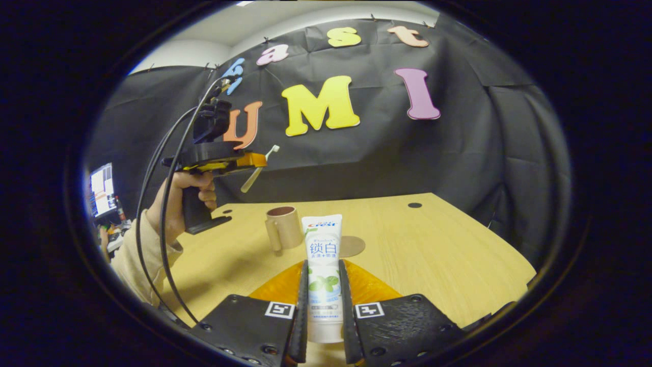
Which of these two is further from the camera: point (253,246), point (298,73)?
point (298,73)
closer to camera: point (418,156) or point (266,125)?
point (418,156)
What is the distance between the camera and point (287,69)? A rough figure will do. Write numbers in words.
six hundred fifty-three millimetres
